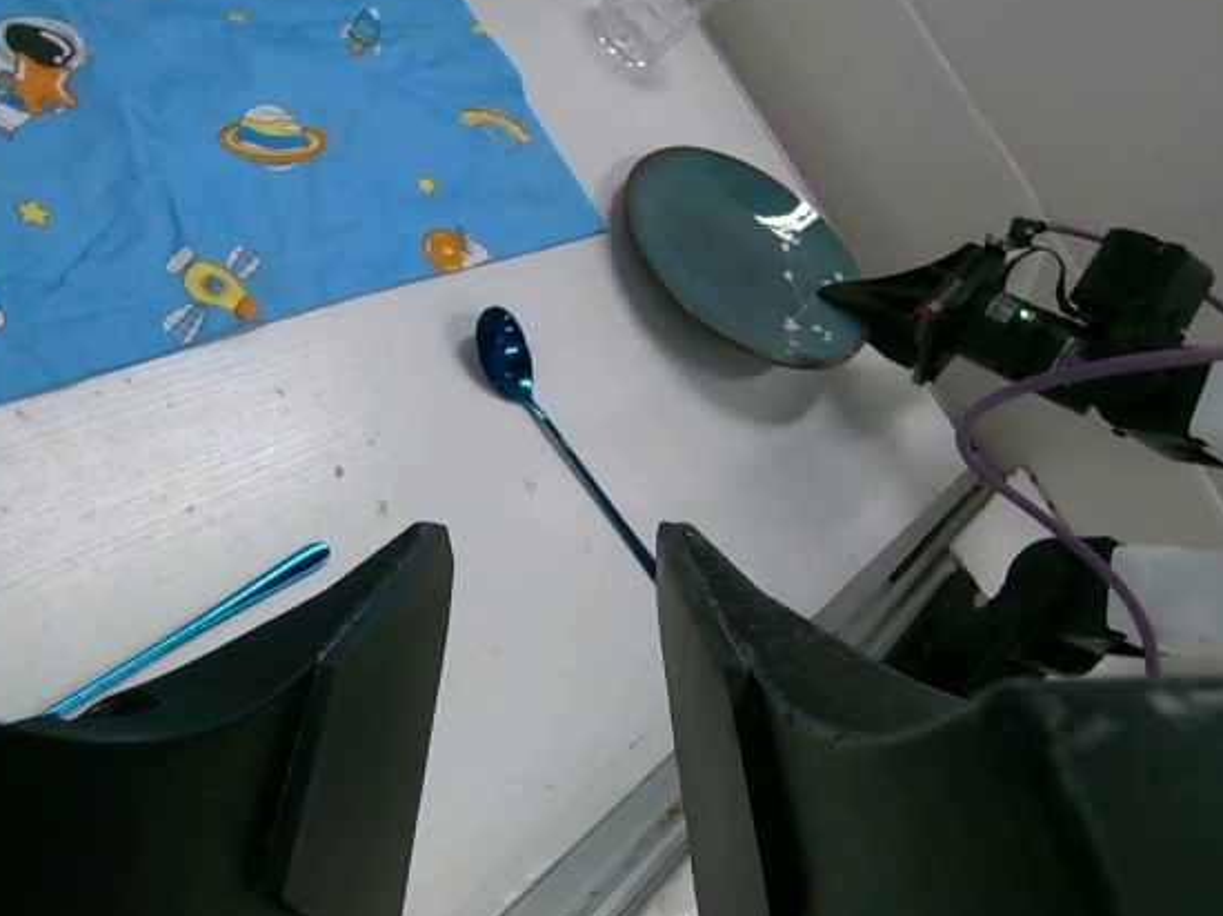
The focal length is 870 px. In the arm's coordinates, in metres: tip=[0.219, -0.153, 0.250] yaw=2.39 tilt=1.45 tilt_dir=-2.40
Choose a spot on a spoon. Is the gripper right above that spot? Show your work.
Spoon: at (503, 352)
Going straight down, the gripper lands at: (196, 766)
Offset right in the image ≈ 0.110 m
Offset up in the image ≈ 0.227 m
Image right, in the arm's axes = (cos(yaw), sin(yaw)) = (cos(2.39), sin(2.39)) = (-0.731, 0.683)
Image up, in the arm's axes = (-sin(yaw), cos(yaw)) = (-0.683, -0.731)
Move = offset right × image right + offset up × image up = 0.110 × (-0.731, 0.683) + 0.227 × (-0.683, -0.731) = (-0.235, -0.091) m
New position = tip + move = (0.219, -0.153) + (-0.235, -0.091) = (-0.016, -0.244) m
Length of the move = √((-0.235)² + (-0.091)²) = 0.252 m
Lined up (within 0.02 m)? 0.252 ≥ 0.02, so no
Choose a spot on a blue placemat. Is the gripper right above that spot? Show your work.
Blue placemat: at (172, 123)
Going straight down, the gripper lands at: (196, 766)
Offset right in the image ≈ -0.080 m
Offset up in the image ≈ 0.302 m
Image right, in the arm's axes = (cos(yaw), sin(yaw)) = (cos(2.39), sin(2.39)) = (-0.731, 0.683)
Image up, in the arm's axes = (-sin(yaw), cos(yaw)) = (-0.683, -0.731)
Move = offset right × image right + offset up × image up = -0.080 × (-0.731, 0.683) + 0.302 × (-0.683, -0.731) = (-0.148, -0.275) m
New position = tip + move = (0.219, -0.153) + (-0.148, -0.275) = (0.071, -0.428) m
Length of the move = √((-0.148)² + (-0.275)²) = 0.312 m
Lined up (within 0.02 m)? 0.312 ≥ 0.02, so no
